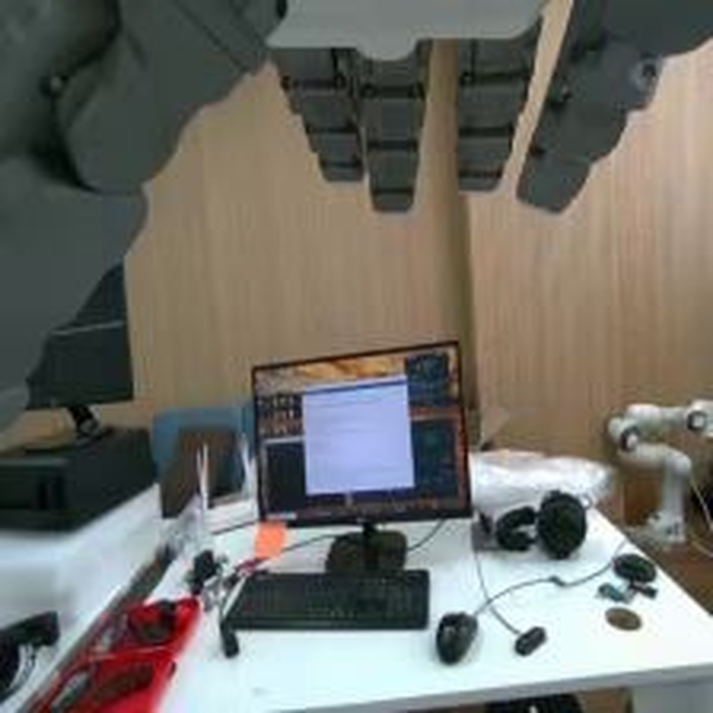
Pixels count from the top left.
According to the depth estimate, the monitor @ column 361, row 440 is 108 cm from the camera.
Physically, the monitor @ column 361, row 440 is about 51 cm in length.
